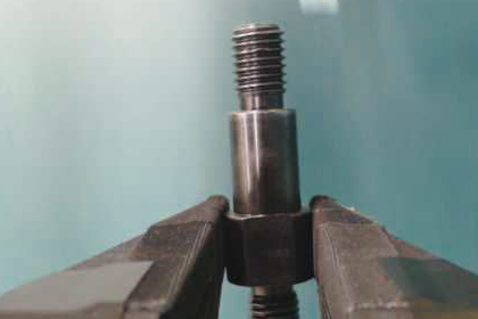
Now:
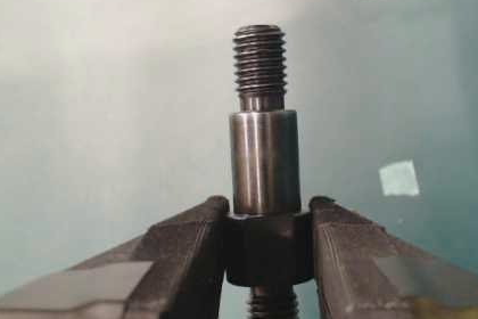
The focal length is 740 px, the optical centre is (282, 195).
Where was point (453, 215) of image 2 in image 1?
[385, 30]
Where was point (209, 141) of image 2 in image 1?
out of view
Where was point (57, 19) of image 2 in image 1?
out of view
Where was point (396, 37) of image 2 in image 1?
out of view
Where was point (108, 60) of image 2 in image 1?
out of view
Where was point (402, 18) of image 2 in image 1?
out of view
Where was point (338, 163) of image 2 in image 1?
out of view
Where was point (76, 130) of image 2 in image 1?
out of view
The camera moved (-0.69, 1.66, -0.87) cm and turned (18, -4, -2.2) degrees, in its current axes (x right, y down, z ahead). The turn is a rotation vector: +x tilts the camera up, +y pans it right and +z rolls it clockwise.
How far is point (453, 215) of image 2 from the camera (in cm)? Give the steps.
Same point in image 1: (385, 30)
Lens distortion: small
Without the rotation = (385, 30) rotated by (-18, 4, 2.2) degrees = (438, 270)
Shift in y = 270 - 215 = 55 px
Pixels from centre = 270 - 195 = 75 px
Depth = (focal length * move down - pixels from centre * move ahead) / shift = (740 * 1.66 - 75 * (-0.87)) / 55 = (1228.4 - (-65.25)) / 55 = 1293.65 / 55 = 23.5 cm
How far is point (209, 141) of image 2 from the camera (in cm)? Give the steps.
Same point in image 1: out of view, so can't triangulate
Depth ≈ 27.2 cm
